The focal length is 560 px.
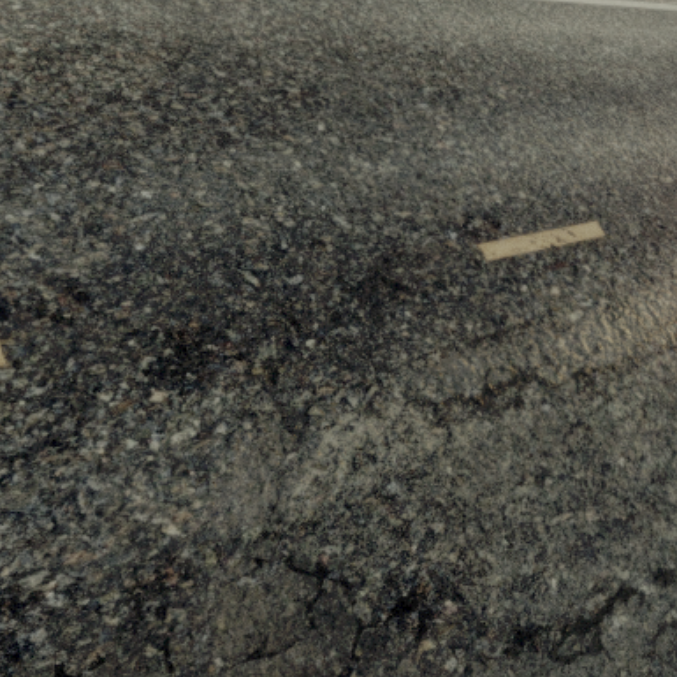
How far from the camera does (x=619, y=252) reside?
5.27 metres

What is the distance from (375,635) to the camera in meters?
3.08

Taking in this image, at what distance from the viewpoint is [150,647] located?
2.80 metres

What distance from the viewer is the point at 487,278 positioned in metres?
4.62

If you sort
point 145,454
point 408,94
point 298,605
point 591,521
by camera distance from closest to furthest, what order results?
point 298,605
point 145,454
point 591,521
point 408,94

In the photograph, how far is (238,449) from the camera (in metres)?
3.40

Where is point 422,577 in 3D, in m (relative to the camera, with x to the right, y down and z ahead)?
(0.53, 1.48, 3.30)

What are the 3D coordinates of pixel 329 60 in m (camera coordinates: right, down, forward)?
(-0.04, -2.55, 5.52)

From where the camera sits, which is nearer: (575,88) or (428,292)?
(428,292)

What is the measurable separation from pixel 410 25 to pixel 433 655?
6.04 metres

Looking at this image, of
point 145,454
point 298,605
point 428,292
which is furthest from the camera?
point 428,292

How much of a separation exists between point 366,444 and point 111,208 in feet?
7.58

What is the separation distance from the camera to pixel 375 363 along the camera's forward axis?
394cm

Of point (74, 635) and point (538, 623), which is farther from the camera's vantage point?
point (538, 623)

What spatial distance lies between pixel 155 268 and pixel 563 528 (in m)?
3.28

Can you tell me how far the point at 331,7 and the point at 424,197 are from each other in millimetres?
2502

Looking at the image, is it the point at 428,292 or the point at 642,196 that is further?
the point at 642,196

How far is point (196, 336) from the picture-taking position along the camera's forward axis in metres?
3.69

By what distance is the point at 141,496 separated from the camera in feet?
10.3

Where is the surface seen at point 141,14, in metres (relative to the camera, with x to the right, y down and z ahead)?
(-1.59, -2.65, 5.15)

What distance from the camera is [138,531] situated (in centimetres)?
305

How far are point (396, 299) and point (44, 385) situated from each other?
2338 mm

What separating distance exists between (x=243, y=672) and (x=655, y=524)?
3103 millimetres
